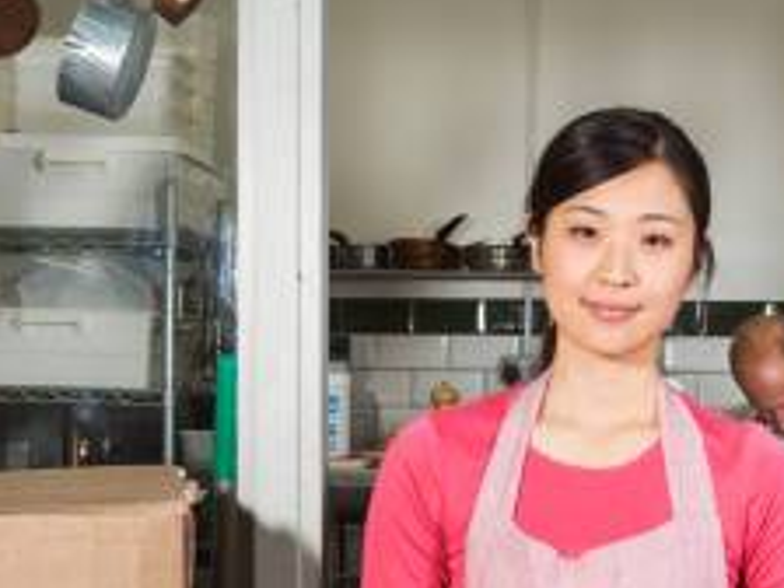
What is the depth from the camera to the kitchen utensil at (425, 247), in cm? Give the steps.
Opposite edges: (387, 249), (467, 218)
True span across the view: about 20.8 cm
Apparent span = sqrt((467 - 387)^2 + (249 - 218)^2) = 86 px
Focal length: about 1980 px
Depth = focal length * true span / apparent span = 1980 * 20.8 / 86 = 478.9 cm
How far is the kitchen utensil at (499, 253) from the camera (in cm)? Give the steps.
Opposite edges: (458, 258), (530, 253)
True span across the view: about 17.6 cm
Apparent span = sqrt((530 - 458)^2 + (258 - 253)^2) = 72 px
Depth = focal length * true span / apparent span = 1980 * 17.6 / 72 = 484.0 cm
